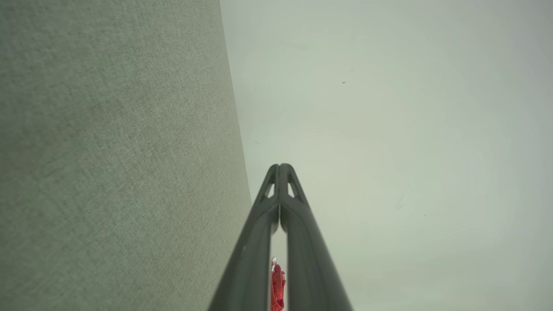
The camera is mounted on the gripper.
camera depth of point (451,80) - 16 inches
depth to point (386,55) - 16 inches
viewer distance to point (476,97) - 16 inches
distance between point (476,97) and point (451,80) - 3 inches
